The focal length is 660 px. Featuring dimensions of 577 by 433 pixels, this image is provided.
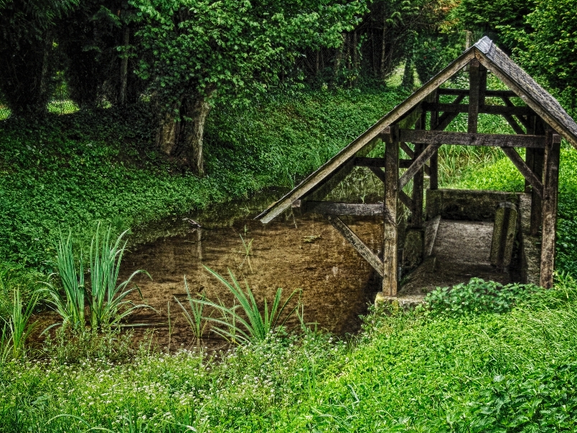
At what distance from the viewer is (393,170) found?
851 cm

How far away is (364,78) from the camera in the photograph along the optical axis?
96.4 ft

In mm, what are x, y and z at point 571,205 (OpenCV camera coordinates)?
(5273, -215, 12377)

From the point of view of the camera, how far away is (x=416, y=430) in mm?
4086

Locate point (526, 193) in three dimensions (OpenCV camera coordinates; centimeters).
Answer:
(501, -49, 1399)

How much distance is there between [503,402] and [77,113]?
14.9 metres

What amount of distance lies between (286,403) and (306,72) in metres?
23.1

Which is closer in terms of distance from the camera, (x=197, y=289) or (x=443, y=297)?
(x=443, y=297)

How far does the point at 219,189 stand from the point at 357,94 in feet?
39.9

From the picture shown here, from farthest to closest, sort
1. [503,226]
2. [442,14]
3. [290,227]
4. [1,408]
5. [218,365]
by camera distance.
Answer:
[442,14] → [290,227] → [503,226] → [218,365] → [1,408]

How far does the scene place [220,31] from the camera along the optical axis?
15.6 meters

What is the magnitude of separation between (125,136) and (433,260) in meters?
9.71

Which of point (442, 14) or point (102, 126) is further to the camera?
point (442, 14)

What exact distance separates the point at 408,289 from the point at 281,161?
1114 cm

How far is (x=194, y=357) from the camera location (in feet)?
25.6

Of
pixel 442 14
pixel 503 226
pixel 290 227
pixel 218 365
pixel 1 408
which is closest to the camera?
pixel 1 408

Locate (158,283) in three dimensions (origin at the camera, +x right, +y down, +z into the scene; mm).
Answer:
(-2207, 1142, 11161)

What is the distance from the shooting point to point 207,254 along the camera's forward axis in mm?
12932

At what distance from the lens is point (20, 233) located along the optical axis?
1143 centimetres

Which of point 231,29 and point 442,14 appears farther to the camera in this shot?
point 442,14

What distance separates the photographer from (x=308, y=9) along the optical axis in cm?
1658

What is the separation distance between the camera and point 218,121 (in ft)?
67.0

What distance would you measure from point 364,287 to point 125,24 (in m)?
9.74
